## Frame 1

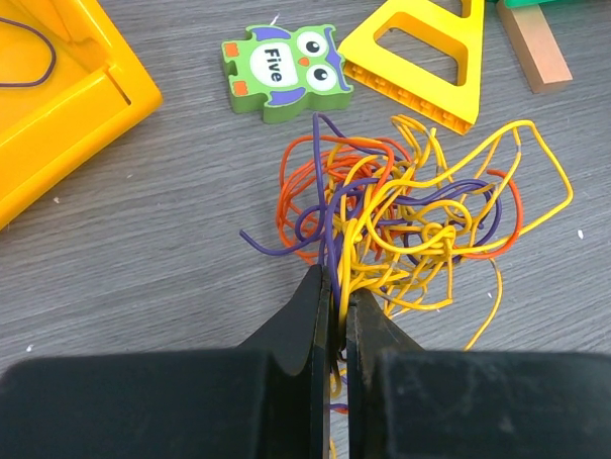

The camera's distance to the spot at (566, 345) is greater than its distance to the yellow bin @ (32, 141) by 4.3cm.
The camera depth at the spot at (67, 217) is 23.2cm.
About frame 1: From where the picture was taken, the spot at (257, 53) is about 25.2cm away.
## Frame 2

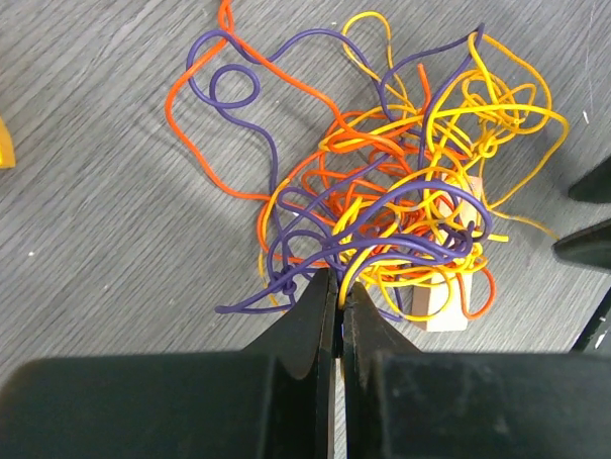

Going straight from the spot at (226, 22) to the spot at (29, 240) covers 10.6cm.
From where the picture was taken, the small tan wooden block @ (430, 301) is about 19.8cm away.
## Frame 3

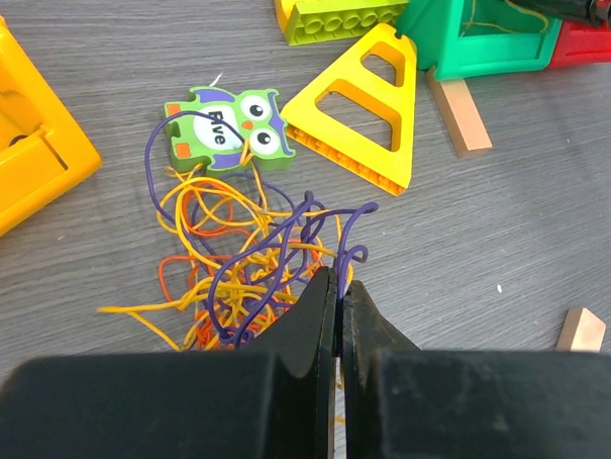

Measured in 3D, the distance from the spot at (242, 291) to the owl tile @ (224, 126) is 9.9cm.
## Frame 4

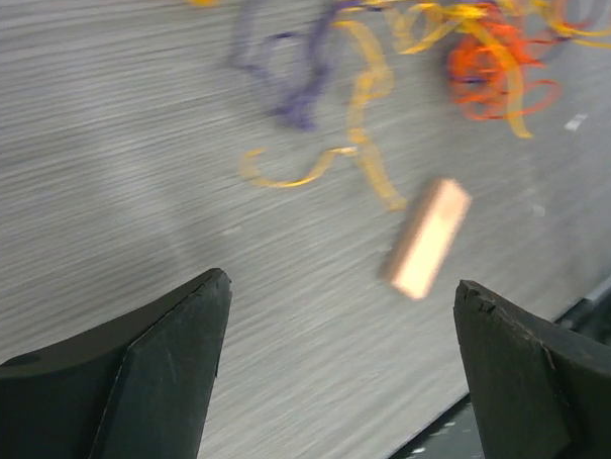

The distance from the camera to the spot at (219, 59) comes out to 20.9cm.
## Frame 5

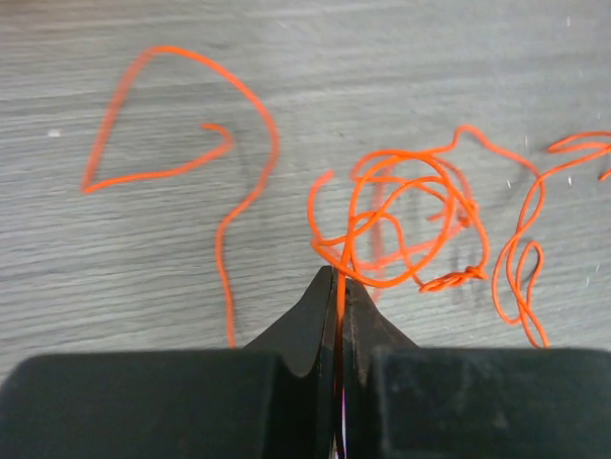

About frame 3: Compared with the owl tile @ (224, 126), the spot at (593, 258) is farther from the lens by 7.6cm.
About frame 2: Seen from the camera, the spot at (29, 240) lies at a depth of 15.8cm.
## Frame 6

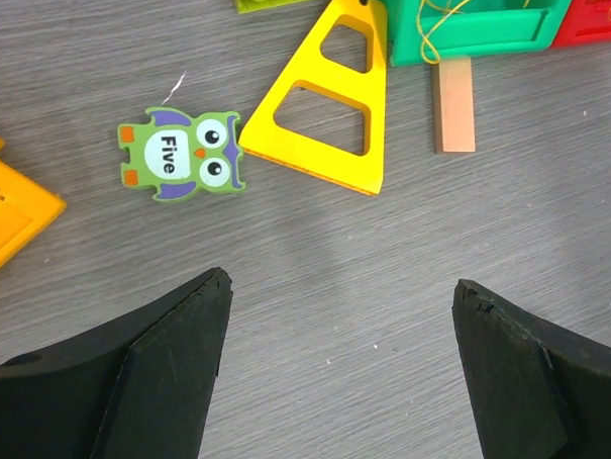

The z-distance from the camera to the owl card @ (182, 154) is 26.5cm.
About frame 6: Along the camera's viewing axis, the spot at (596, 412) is 5.9cm out.
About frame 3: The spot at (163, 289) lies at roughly 23.9cm from the camera.
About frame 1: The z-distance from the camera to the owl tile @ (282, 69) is 25.1cm.
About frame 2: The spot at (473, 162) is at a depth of 20.2cm.
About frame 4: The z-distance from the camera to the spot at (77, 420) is 6.9cm.
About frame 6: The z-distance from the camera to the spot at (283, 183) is 29.3cm.
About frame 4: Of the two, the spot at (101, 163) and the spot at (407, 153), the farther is the spot at (407, 153).
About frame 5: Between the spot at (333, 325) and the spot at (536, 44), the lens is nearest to the spot at (333, 325).
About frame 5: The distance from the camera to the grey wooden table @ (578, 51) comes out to 20.6cm.
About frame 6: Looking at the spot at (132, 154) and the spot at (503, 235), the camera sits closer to the spot at (132, 154).
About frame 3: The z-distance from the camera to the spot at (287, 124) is 27.2cm.
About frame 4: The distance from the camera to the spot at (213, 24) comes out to 20.7cm.
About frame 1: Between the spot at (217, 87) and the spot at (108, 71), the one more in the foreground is the spot at (108, 71).
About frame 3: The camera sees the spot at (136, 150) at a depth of 26.0cm.
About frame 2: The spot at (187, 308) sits 17.7cm from the camera.
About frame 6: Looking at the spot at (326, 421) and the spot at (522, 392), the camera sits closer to the spot at (522, 392).
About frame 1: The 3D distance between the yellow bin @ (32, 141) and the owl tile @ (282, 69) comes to 12.7cm.
